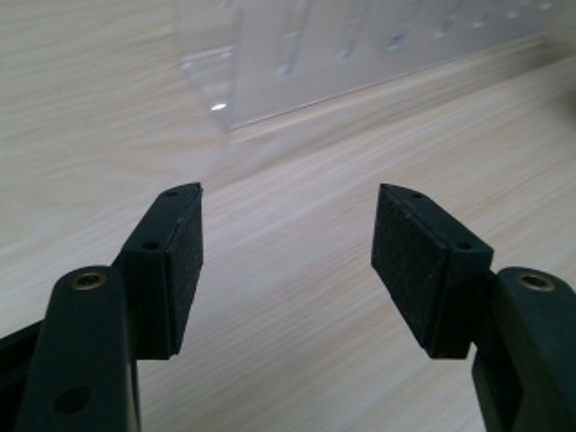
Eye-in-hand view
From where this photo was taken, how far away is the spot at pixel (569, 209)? 227 mm
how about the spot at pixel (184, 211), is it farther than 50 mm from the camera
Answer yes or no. Yes
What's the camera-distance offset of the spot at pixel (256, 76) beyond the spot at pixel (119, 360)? 139 mm
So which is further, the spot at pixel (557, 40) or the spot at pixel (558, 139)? The spot at pixel (557, 40)
